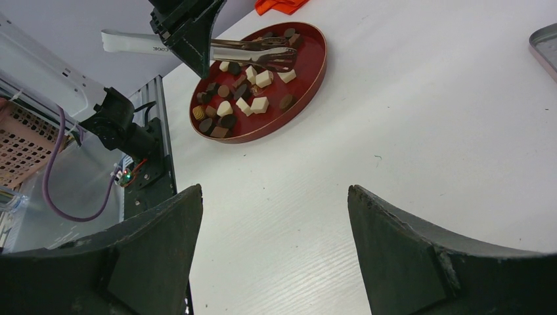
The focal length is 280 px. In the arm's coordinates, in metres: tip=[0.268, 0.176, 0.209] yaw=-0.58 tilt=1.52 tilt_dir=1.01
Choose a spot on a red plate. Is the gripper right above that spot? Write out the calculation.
Red plate: pixel (254, 126)
Where the gripper would land: (358, 276)
Gap right in the picture ≈ -0.136 m
Gap up in the picture ≈ 0.264 m
Picture right, in the arm's axes = (cos(yaw), sin(yaw)) = (cos(-0.58), sin(-0.58)) = (0.836, -0.548)
Picture up, in the arm's axes = (-sin(yaw), cos(yaw)) = (0.548, 0.836)
Move = gap right × picture right + gap up × picture up = -0.136 × (0.836, -0.548) + 0.264 × (0.548, 0.836) = (0.031, 0.295) m
New position = tip + move = (0.268, 0.176) + (0.031, 0.295) = (0.299, 0.471) m
Distance to move = √(0.031² + 0.295²) = 0.297 m
Lined up (within 0.02 m)? 0.297 ≥ 0.02, so no
